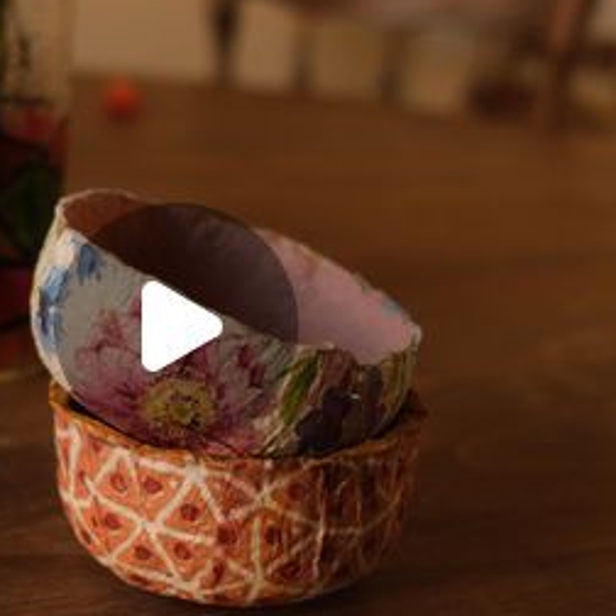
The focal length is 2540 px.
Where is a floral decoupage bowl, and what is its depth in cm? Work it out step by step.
Location: (228, 367)
Endpoints: (33, 299), (404, 392)
Apparent size = sqrt((404 - 33)^2 + (392 - 299)^2) = 382 px
True size ≈ 11.9 cm
Depth = focal length * true size / apparent size = 2540 * 11.9 / 382 = 79.1 cm
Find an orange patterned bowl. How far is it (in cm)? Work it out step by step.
Location: (231, 509)
Endpoints: (64, 504), (402, 519)
Apparent size = sqrt((402 - 64)^2 + (519 - 504)^2) = 338 px
True size ≈ 10.7 cm
Depth = focal length * true size / apparent size = 2540 * 10.7 / 338 = 80.4 cm
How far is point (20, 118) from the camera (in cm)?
101.1
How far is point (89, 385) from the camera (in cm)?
80.0
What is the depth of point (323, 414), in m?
0.788
